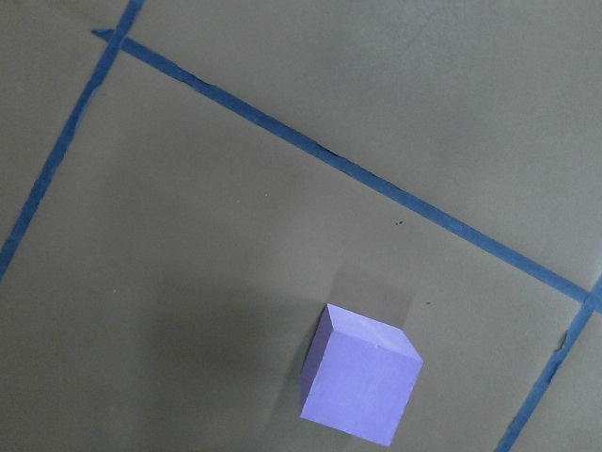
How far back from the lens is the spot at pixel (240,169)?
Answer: 315 mm
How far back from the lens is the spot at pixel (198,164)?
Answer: 314 mm
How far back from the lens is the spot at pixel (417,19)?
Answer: 308 mm
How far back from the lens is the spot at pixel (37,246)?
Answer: 317 mm
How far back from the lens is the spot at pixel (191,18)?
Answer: 306 mm
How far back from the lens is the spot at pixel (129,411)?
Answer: 328 mm
